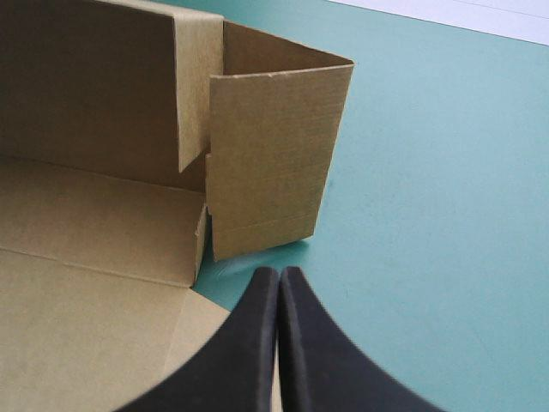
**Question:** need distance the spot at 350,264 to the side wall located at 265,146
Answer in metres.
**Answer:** Approximately 0.158 m

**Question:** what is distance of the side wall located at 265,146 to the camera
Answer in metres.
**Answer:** Approximately 0.313 m

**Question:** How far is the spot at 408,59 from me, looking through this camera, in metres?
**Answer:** Approximately 0.595 m

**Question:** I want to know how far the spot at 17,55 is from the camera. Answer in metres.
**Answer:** Approximately 0.328 m

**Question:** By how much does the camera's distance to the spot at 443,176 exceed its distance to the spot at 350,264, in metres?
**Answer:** Approximately 0.073 m

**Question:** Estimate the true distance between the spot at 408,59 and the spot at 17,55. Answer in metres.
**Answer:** Approximately 0.474 m

